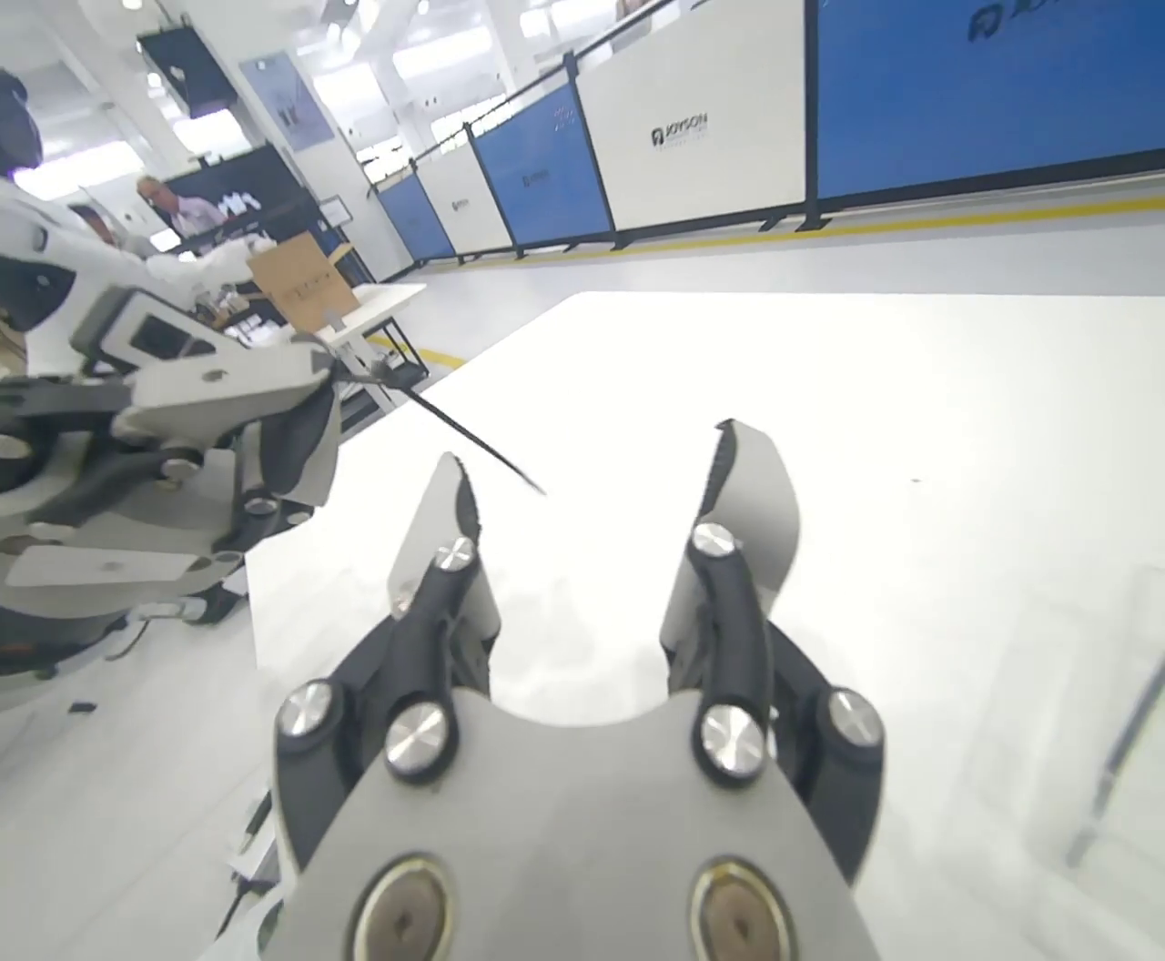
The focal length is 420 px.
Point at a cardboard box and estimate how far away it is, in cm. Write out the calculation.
Location: (297, 278)
Edges: (274, 305), (331, 263)
Size in pixels = √((331 − 274)² + (305 − 263)²) = 71 px
Actual size ≈ 23.3 cm
Depth = focal length × actual size ÷ size in pixels = 420 × 23.3 ÷ 71 = 137.8 cm
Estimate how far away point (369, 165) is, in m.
4.403
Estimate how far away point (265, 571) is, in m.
0.376
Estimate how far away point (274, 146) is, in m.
3.371
